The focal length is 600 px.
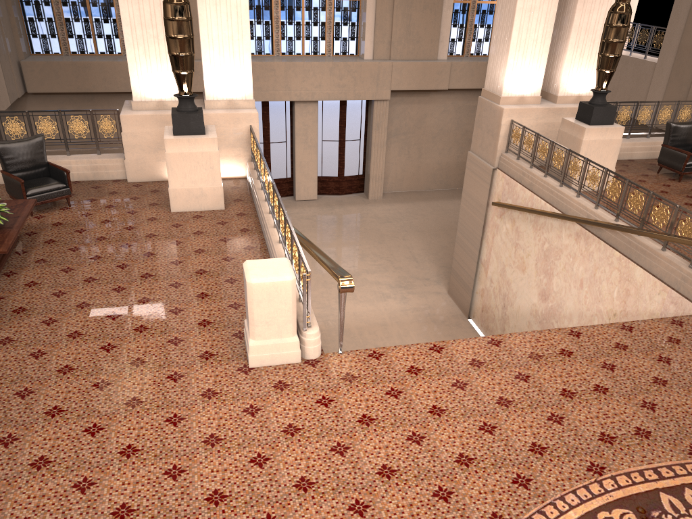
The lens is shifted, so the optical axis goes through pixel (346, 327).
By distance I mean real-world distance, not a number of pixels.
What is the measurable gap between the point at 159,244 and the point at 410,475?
4.47m

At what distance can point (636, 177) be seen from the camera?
32.5 ft

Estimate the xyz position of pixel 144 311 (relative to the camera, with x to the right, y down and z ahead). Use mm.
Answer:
(-1931, -153, 5720)

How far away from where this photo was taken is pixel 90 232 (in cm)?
725

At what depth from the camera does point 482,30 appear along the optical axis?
16306mm

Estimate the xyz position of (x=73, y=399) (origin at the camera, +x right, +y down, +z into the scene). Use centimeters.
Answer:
(-209, 55, 458)

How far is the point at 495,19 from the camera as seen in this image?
975 cm

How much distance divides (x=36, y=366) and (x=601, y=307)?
6.52 meters

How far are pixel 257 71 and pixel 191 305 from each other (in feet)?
35.1

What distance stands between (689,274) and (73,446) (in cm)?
610

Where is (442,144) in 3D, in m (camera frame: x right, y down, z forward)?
(2.82, -5.35, 17.42)

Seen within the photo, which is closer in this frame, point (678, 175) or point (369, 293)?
point (678, 175)

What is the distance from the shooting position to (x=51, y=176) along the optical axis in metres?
8.01

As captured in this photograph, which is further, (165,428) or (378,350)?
(378,350)

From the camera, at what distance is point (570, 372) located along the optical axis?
16.7 ft

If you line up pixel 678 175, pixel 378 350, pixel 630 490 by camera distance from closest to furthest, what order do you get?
1. pixel 630 490
2. pixel 378 350
3. pixel 678 175

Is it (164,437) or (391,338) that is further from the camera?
(391,338)

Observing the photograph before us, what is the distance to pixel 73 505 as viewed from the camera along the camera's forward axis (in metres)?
3.72

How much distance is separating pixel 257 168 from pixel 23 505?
5.80 m

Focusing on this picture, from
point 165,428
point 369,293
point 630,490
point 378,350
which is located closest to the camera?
point 630,490

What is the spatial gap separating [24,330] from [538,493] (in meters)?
4.54

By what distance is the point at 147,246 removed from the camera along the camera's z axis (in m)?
6.98

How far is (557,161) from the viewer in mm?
8586
